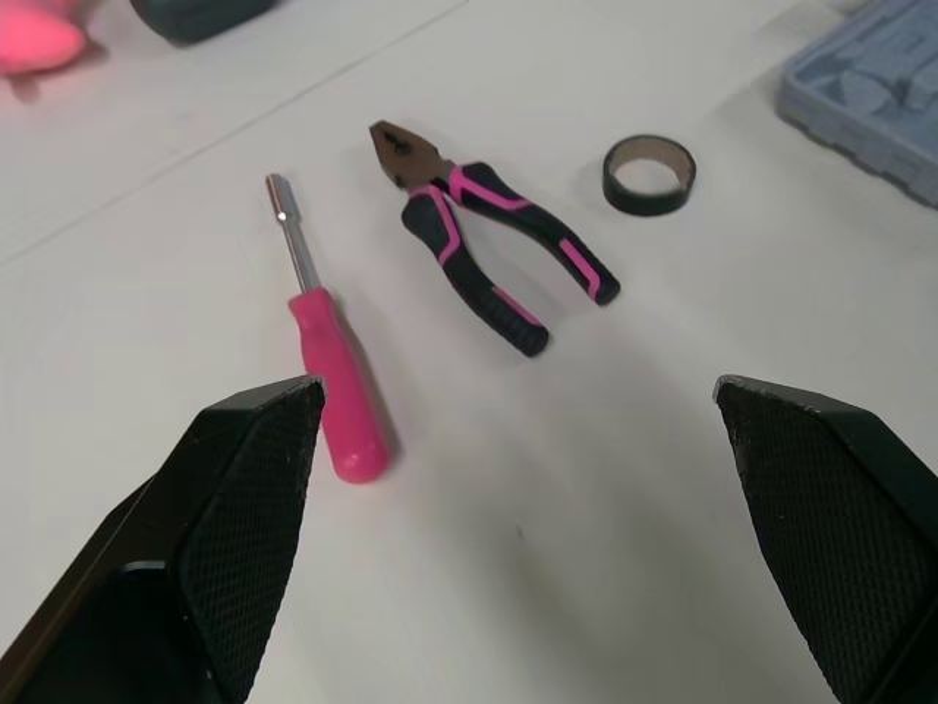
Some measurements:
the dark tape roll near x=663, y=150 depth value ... 10.8 in
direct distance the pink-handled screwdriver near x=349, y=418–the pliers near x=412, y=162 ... 5.3 in
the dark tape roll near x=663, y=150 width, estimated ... 1.6 in
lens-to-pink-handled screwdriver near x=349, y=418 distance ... 8.3 in
